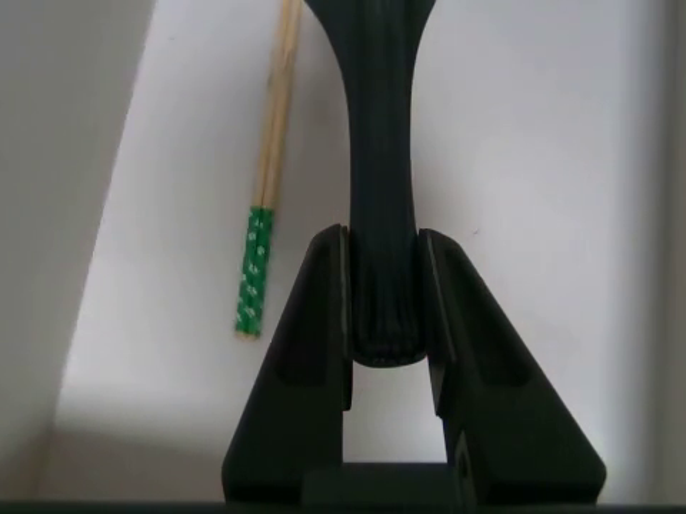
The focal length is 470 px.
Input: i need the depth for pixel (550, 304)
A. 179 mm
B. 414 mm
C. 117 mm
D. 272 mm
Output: D
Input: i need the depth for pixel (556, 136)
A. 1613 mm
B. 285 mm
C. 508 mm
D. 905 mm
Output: B
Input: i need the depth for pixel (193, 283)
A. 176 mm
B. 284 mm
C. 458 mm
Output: B
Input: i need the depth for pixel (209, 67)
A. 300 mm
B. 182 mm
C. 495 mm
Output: A
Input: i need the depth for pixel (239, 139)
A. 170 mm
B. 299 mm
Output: B
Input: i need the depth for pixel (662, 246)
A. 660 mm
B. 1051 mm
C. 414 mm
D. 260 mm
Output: D
